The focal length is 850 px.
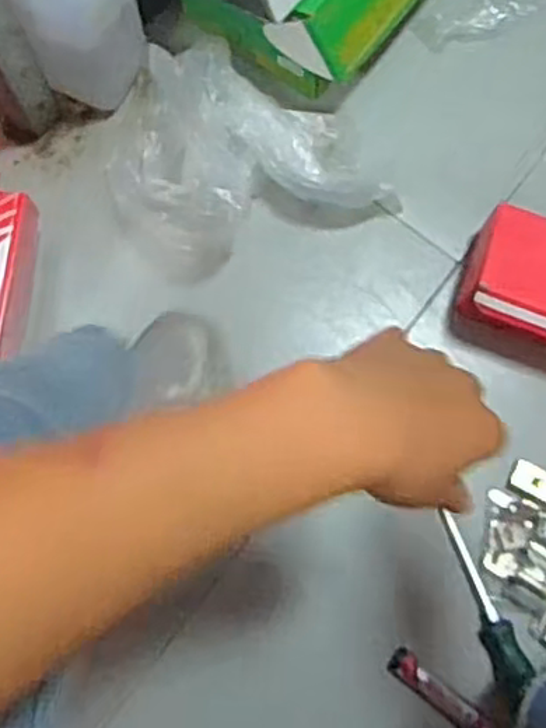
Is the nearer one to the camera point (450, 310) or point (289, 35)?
point (289, 35)

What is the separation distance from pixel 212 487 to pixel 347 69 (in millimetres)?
567

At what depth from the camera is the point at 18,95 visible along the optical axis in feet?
2.437

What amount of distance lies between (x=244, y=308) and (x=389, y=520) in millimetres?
228

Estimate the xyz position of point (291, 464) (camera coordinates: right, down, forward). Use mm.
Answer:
(7, 33, 315)

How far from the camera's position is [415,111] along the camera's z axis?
850 mm

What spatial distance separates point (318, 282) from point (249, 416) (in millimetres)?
506

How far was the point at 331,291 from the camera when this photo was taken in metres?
0.804

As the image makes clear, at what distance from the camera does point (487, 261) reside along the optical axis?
73.1 centimetres

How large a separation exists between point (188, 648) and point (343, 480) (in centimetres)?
51.5

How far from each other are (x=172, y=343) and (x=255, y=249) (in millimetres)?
134

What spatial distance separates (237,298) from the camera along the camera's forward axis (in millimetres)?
812

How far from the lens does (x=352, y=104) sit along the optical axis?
2.752 feet

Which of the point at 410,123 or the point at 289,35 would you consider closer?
the point at 289,35

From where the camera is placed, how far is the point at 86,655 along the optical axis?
2.596 feet

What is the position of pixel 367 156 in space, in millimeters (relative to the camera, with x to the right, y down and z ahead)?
(96, -212, 838)

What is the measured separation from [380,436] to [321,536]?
47.0cm

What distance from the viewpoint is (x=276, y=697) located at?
77.4 centimetres

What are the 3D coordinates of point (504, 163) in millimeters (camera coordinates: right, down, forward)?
(234, -204, 837)

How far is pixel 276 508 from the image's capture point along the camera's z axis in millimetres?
316

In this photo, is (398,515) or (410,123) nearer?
(398,515)
